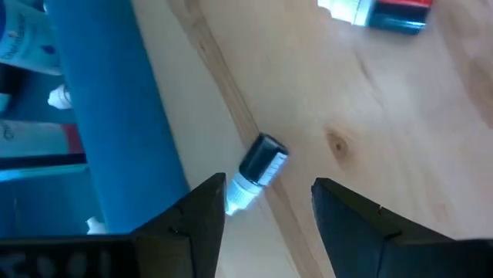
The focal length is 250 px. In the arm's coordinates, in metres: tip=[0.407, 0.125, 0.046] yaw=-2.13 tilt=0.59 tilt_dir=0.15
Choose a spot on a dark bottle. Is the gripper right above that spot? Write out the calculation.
Dark bottle: pixel (258, 164)
Where the gripper would land: (289, 180)
Gap right in the picture ≈ -0.011 m
Gap up in the picture ≈ 0.008 m
Picture right, in the arm's axes = (cos(yaw), sin(yaw)) = (cos(-2.13), sin(-2.13)) = (-0.531, -0.848)
Picture up, in the arm's axes = (-sin(yaw), cos(yaw)) = (0.848, -0.531)
Move = gap right * picture right + gap up * picture up = -0.011 * (-0.531, -0.848) + 0.008 * (0.848, -0.531) = (0.013, 0.005) m
Goal = tip + move = (0.407, 0.125) + (0.013, 0.005) = (0.420, 0.130) m
Distance to move = sqrt(0.013^2 + 0.005^2) = 0.014 m
Lined up (within 0.02 m)? 0.014 < 0.02, so yes
